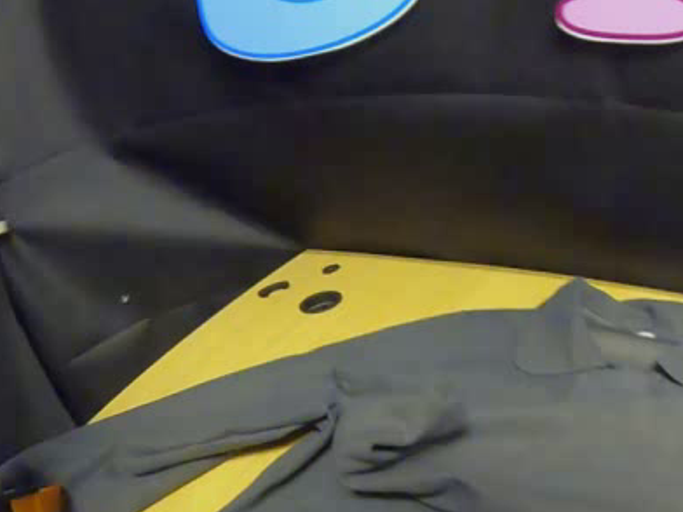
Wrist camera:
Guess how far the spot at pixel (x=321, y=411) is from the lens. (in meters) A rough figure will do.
0.47 meters
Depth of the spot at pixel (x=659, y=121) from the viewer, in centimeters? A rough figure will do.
43 centimeters
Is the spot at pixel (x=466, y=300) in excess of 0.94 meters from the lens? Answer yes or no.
no
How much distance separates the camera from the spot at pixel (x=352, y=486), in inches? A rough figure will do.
14 inches
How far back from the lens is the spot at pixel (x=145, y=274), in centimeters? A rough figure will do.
95 centimeters
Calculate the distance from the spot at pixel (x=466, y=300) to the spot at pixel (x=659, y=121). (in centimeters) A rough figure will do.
31 centimeters
